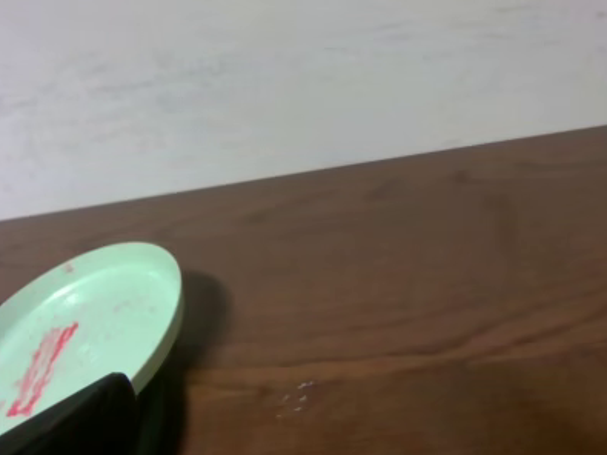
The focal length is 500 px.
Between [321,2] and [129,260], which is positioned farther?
[321,2]

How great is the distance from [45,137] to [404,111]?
42.6 cm

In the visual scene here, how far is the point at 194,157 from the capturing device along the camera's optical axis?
24.79 inches

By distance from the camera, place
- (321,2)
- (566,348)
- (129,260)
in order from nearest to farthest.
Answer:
(566,348), (129,260), (321,2)

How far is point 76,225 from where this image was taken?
63.4cm

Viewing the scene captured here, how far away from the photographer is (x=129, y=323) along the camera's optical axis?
15.09 inches

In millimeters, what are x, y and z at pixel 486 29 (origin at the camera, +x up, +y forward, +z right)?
(220, 530, 204)

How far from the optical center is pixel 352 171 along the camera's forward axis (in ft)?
1.988

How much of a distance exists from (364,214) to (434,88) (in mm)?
183

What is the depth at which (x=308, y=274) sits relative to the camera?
43.8 cm

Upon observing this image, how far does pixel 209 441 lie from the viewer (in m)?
0.310

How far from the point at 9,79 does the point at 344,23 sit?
0.378 metres

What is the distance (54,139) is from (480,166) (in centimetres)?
50.1

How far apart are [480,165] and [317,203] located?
19.0cm

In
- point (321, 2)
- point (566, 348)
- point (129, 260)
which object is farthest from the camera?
point (321, 2)

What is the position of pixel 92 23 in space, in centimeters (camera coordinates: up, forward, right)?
(21.8, 56.2, -22.2)

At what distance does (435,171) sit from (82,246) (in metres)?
0.401

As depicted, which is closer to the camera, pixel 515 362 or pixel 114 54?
pixel 515 362

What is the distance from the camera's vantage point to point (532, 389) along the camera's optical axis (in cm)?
28.2

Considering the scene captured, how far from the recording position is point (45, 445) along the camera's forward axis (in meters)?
0.076

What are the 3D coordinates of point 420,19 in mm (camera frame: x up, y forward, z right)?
(228, 531, 129)

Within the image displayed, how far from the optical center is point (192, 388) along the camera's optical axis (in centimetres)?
35.3

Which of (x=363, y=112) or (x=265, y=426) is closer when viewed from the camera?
(x=265, y=426)
